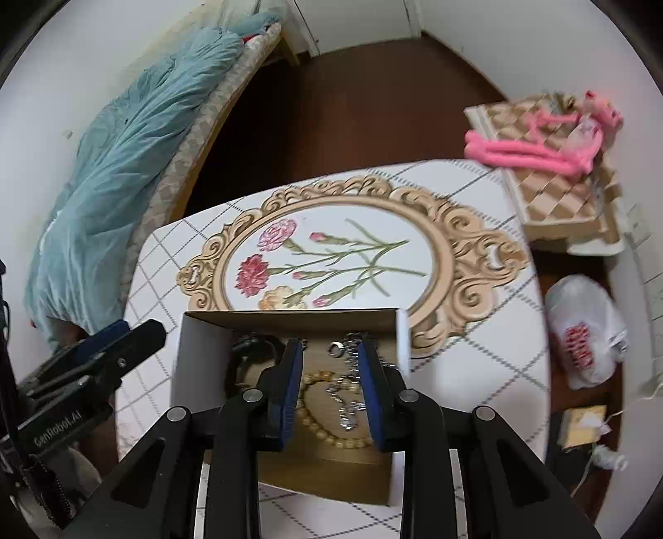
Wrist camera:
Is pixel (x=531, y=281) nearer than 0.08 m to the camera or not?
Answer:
No.
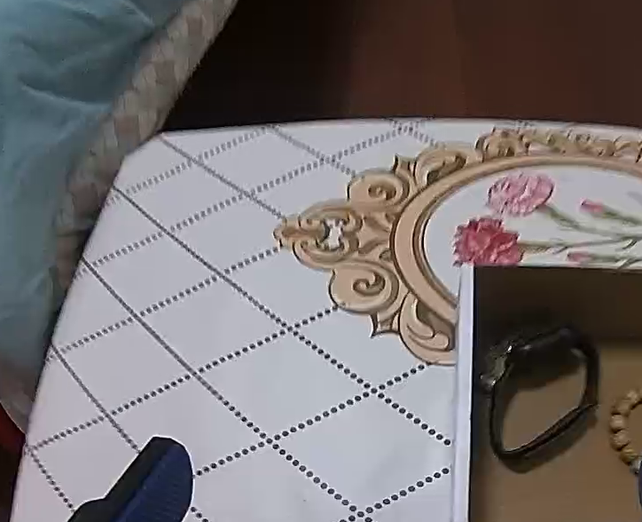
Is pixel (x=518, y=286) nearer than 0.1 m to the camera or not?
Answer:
No.
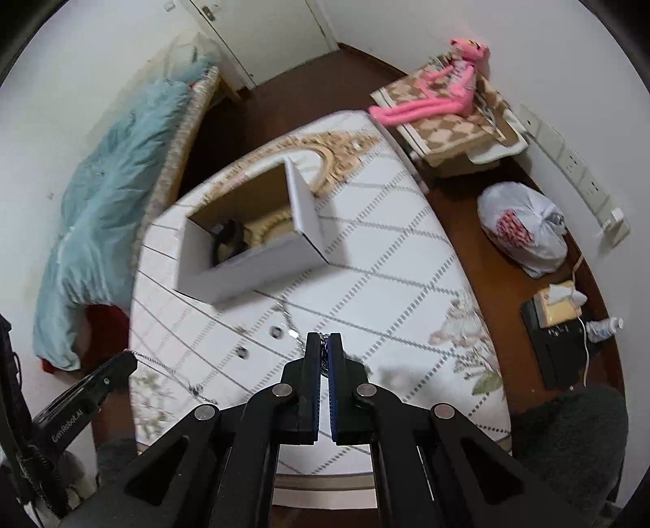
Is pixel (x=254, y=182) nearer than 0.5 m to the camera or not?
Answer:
Yes.
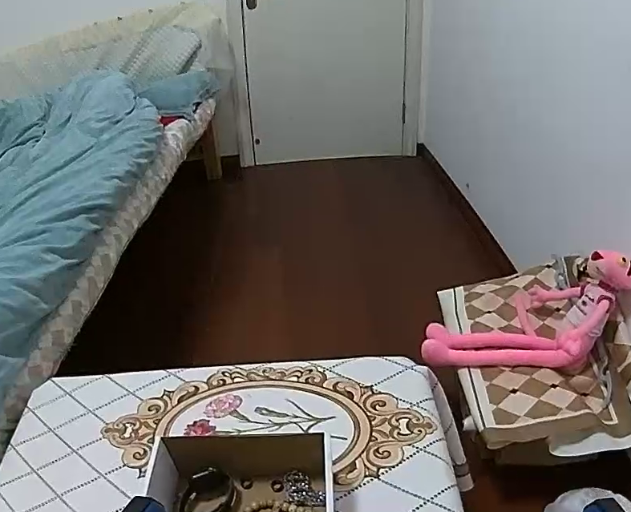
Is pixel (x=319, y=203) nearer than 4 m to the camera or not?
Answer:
Yes.
